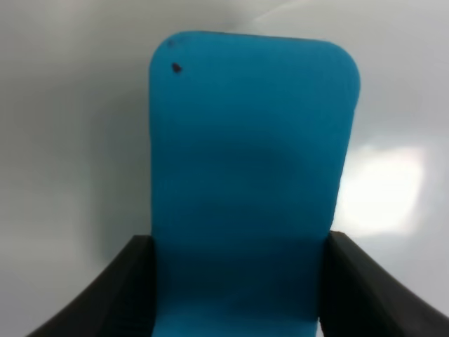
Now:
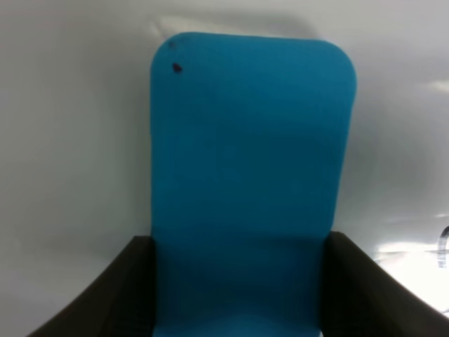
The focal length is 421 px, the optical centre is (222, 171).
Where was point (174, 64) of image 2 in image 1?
moved
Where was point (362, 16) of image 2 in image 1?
out of view
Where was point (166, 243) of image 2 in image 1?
moved
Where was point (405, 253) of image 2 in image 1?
out of view
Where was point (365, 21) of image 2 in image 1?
out of view
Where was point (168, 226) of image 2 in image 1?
moved
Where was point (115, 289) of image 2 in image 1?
on the gripper
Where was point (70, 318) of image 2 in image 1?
on the gripper
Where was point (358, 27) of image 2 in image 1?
out of view
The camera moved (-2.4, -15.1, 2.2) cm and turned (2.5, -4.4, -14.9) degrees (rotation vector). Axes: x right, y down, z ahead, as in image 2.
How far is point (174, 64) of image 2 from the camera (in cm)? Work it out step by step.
Match in image 1: it moved, so can't triangulate
Depth by eye ~ 10.0 cm
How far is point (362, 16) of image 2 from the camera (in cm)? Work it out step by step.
Match in image 1: out of view, so can't triangulate
Depth by eye ~ 11.6 cm
